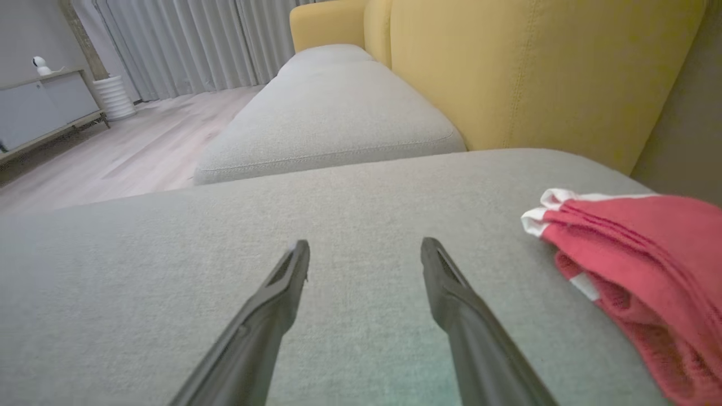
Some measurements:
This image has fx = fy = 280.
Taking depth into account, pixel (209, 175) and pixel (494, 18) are 0.56 m apart.
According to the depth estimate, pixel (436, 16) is 0.68 m from the camera.
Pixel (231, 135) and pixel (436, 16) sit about 0.57 m from each other.
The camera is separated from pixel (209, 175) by 0.52 m.
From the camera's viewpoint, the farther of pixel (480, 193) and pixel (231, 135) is pixel (231, 135).
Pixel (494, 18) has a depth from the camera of 0.43 m.
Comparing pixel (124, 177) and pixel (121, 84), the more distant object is pixel (121, 84).
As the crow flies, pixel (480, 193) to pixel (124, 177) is 1.76 m.
